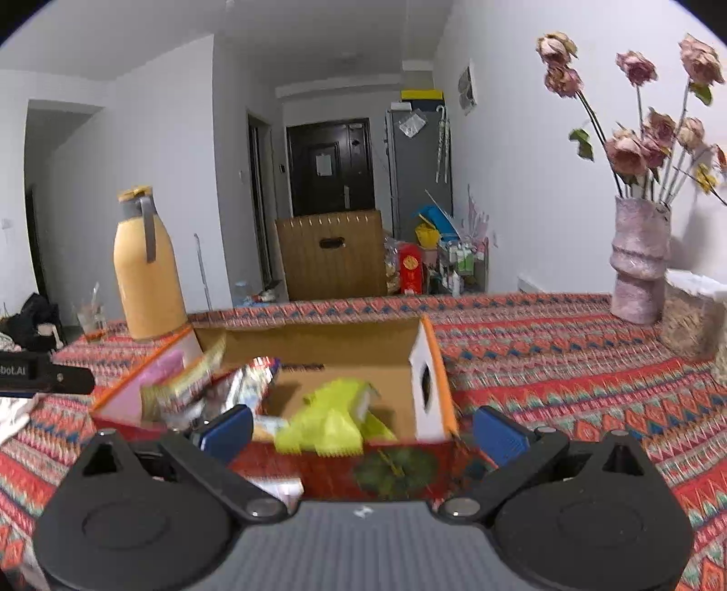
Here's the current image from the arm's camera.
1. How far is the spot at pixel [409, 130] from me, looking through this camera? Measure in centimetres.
It's about 263.0 cm away.
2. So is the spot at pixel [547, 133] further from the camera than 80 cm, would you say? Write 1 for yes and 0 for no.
1
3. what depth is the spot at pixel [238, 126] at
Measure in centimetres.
About 275.5 cm from the camera.
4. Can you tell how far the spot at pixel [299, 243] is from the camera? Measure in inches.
Somewhere near 46.2 in.
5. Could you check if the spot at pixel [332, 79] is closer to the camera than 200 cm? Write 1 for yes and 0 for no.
0
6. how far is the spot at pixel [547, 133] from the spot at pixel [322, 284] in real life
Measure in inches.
They're about 40.8 in apart.
